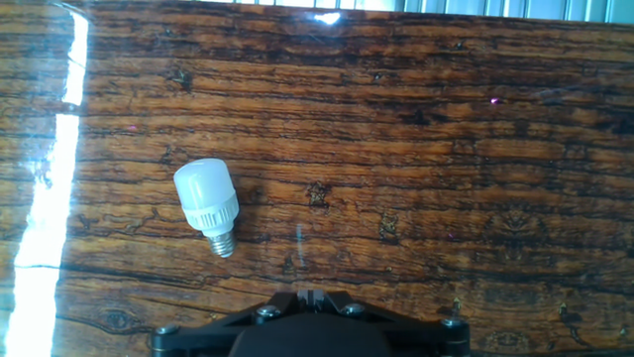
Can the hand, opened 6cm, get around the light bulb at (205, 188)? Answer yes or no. yes
